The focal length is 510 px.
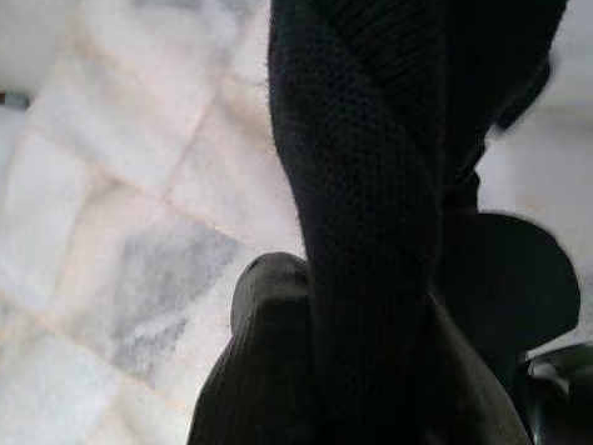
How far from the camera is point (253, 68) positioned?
2.219 ft

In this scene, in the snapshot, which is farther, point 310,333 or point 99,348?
point 99,348

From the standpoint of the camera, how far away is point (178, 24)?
716 millimetres

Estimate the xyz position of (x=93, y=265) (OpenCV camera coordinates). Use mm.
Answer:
(-297, 64, 731)

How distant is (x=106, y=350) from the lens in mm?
715

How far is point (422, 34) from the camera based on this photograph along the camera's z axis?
0.185 feet

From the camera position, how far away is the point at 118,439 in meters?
0.704

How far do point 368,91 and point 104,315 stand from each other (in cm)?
73.7

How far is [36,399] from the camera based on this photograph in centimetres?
74.9

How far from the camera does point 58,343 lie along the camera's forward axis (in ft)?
2.434

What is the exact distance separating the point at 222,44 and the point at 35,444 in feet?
2.136

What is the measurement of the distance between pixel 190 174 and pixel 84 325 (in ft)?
0.898

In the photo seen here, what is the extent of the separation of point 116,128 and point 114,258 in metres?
0.189

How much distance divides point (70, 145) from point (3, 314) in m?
0.284

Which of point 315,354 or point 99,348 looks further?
point 99,348

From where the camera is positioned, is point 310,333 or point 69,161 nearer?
point 310,333

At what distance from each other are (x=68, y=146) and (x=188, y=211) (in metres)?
0.233

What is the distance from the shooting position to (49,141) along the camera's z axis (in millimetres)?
779

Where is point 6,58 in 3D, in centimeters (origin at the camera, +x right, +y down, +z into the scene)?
(-46.6, -26.4, 81.9)

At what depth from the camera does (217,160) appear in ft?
2.247

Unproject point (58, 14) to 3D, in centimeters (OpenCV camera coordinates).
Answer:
(-37.3, -32.5, 80.0)
